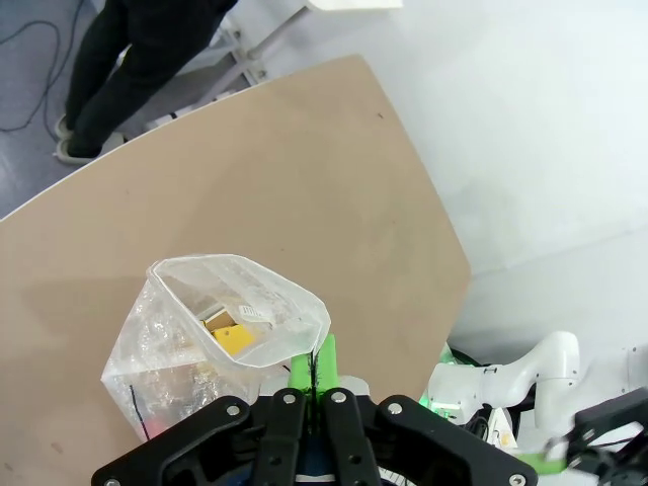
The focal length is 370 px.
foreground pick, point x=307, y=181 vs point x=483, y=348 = point x=307, y=181
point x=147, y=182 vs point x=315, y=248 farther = point x=315, y=248
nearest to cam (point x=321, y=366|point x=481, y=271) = point x=321, y=366
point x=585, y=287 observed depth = 1126 millimetres
